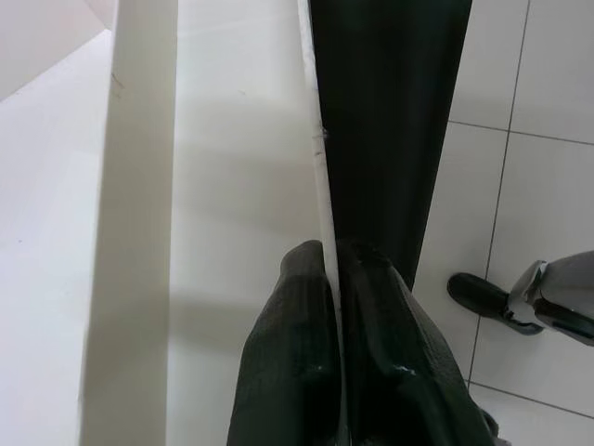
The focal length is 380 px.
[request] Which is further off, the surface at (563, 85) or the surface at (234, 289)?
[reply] The surface at (563, 85) is farther.
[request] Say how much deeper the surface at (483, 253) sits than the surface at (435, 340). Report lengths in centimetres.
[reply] 71.0 centimeters behind.
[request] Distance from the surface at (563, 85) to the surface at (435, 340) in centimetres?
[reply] Around 101.1 centimeters.
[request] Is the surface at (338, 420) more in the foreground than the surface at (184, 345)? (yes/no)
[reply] Yes
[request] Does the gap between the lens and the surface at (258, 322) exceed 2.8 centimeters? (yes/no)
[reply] Yes
